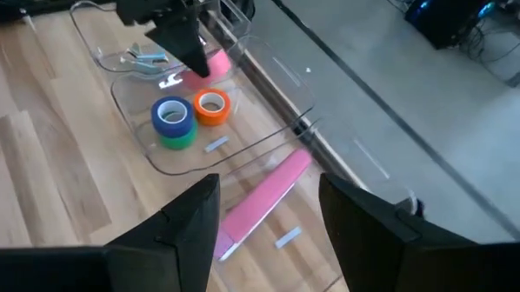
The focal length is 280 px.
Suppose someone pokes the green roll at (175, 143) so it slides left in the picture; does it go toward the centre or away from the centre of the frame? Away from the centre.
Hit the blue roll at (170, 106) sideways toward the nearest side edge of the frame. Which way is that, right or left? Left.
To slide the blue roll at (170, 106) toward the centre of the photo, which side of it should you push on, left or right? Left.
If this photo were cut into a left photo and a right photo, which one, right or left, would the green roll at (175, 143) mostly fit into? Left.
